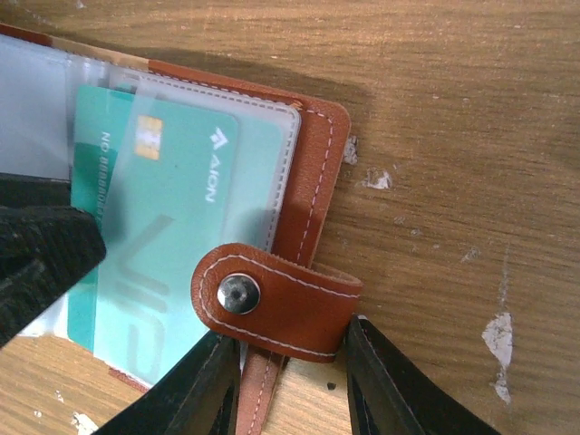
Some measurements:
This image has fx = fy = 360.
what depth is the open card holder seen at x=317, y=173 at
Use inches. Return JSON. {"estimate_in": 3.3}
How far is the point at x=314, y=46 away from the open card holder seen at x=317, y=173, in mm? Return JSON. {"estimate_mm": 33}
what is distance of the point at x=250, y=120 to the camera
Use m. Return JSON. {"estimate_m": 0.084}
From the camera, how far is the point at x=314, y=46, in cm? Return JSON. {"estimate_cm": 8.8}
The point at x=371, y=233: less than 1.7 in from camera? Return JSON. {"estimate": false}
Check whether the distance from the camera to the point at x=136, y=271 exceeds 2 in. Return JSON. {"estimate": true}
